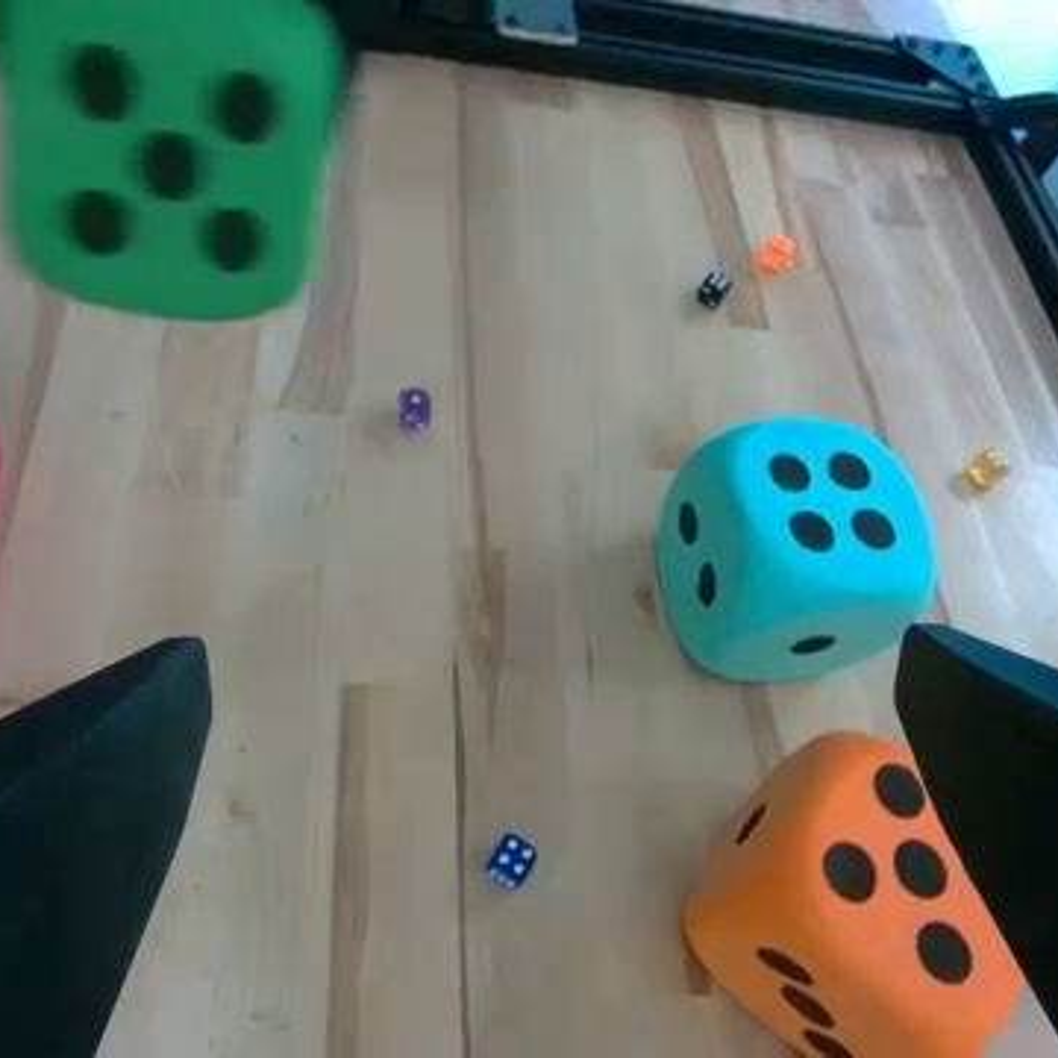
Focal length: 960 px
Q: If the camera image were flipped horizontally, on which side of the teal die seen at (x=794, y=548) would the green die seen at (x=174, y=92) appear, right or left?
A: right
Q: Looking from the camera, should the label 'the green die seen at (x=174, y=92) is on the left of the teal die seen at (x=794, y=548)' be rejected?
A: no
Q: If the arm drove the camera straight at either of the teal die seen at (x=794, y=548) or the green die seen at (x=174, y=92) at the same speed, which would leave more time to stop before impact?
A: the teal die
